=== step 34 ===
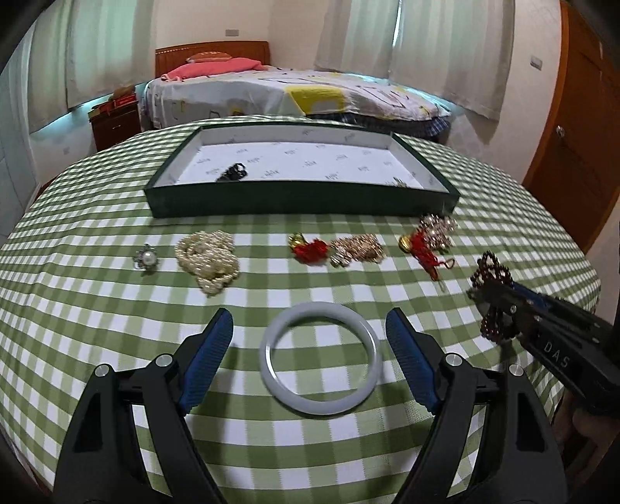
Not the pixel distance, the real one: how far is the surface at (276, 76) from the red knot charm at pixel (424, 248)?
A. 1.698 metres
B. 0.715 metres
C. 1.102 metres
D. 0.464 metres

C. 1.102 metres

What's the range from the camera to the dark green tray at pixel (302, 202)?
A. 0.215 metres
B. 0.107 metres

A. 0.215 metres

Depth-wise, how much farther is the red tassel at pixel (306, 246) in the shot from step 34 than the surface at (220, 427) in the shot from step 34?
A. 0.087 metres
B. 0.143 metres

A. 0.087 metres

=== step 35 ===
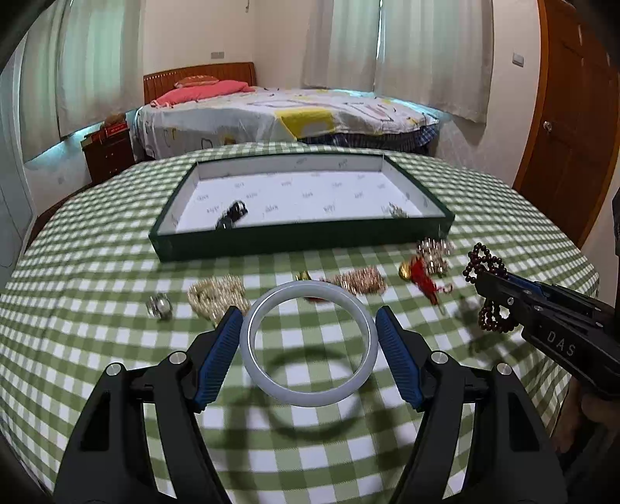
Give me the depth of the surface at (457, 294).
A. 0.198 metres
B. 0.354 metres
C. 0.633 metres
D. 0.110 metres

A. 0.198 metres

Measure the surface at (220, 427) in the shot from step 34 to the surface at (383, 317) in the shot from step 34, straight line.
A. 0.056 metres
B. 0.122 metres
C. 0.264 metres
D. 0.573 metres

B. 0.122 metres

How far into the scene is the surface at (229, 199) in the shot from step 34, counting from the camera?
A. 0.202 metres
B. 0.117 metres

A. 0.202 metres

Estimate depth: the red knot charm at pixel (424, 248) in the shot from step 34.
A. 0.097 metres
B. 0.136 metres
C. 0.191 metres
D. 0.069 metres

C. 0.191 metres

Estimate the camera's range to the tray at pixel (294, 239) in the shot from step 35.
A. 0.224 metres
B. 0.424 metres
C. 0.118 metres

A. 0.224 metres

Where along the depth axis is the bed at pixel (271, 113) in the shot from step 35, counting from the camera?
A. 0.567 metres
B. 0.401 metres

A. 0.567 metres

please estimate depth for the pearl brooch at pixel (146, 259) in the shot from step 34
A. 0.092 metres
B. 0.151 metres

B. 0.151 metres

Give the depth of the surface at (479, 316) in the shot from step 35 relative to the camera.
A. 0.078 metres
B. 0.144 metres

B. 0.144 metres

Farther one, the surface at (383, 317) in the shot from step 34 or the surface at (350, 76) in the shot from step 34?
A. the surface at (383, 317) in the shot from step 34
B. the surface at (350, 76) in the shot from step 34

B. the surface at (350, 76) in the shot from step 34

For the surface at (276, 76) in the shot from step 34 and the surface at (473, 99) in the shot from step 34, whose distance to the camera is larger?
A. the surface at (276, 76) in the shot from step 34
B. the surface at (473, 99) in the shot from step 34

B. the surface at (473, 99) in the shot from step 34

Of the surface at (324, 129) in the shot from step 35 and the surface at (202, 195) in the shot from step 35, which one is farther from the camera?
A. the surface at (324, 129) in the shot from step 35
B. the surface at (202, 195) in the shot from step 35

A. the surface at (324, 129) in the shot from step 35

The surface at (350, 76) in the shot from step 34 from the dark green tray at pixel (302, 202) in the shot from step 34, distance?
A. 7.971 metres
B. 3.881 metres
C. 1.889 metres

C. 1.889 metres

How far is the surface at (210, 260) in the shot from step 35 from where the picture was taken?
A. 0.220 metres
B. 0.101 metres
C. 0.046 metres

A. 0.220 metres

